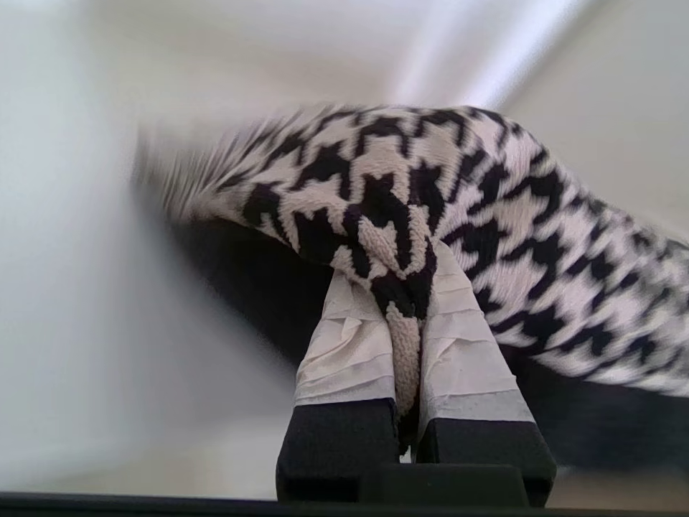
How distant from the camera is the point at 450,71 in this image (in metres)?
0.668

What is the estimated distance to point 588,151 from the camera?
70.2 centimetres

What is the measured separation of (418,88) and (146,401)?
556 mm

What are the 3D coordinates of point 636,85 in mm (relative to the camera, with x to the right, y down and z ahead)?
(409, -243, 651)

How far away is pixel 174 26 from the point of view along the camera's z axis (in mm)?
526

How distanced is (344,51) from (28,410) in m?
0.520

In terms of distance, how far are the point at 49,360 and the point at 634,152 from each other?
0.715m

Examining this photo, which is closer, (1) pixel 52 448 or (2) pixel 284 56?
(1) pixel 52 448

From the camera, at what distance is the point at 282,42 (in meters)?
0.575

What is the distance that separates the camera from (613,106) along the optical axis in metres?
0.677

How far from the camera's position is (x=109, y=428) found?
29.9 centimetres

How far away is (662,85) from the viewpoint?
2.029 ft

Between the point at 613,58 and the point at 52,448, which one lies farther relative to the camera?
the point at 613,58

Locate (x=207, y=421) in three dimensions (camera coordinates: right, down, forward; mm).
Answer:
(-95, 112, 320)

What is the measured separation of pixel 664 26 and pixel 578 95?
0.443ft

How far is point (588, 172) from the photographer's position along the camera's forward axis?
0.696 meters

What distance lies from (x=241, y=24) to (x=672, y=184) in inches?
22.52

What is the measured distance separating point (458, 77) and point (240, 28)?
0.315 metres

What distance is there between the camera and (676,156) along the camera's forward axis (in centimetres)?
59.2

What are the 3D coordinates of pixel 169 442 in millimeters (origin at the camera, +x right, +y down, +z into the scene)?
(-118, 124, 311)
